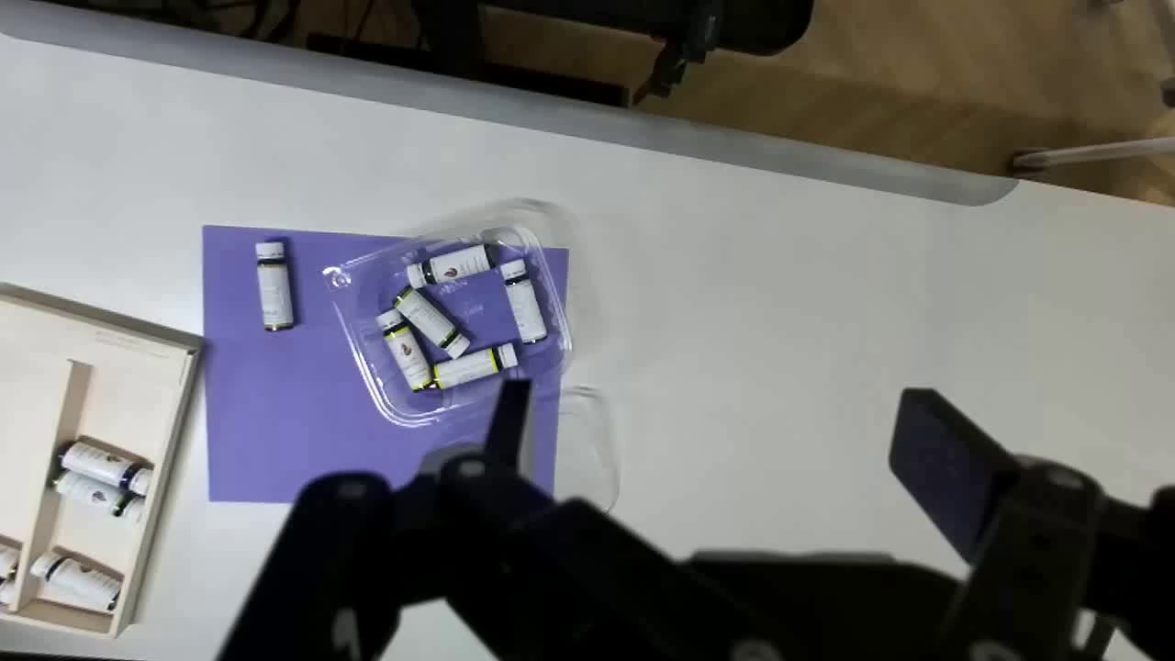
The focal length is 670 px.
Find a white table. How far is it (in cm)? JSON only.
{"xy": [781, 275], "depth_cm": 67.4}
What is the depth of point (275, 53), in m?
0.59
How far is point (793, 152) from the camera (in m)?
0.66
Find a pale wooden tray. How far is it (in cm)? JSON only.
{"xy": [164, 414], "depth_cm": 61.1}
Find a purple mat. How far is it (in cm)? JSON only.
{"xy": [275, 414], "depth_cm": 63.0}
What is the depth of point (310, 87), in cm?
59.4
